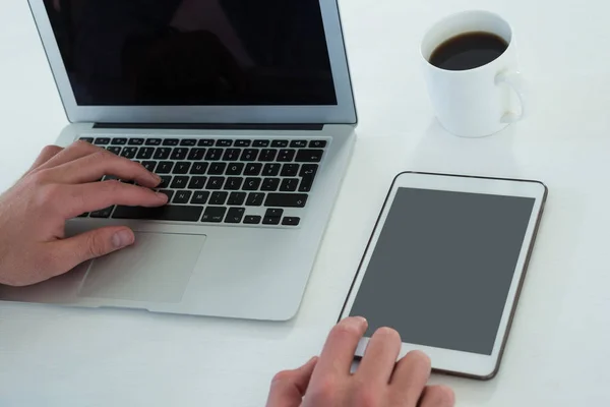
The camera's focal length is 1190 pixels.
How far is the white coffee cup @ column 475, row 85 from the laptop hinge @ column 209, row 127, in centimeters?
around 31.6 cm

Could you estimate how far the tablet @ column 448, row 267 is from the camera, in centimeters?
around 109.3 cm

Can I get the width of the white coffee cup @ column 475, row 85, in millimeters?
around 90 mm

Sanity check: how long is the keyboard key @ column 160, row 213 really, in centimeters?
around 9.1 cm

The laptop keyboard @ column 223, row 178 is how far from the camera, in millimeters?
around 1243 mm

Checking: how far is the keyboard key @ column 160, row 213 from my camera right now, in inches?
around 48.8 in

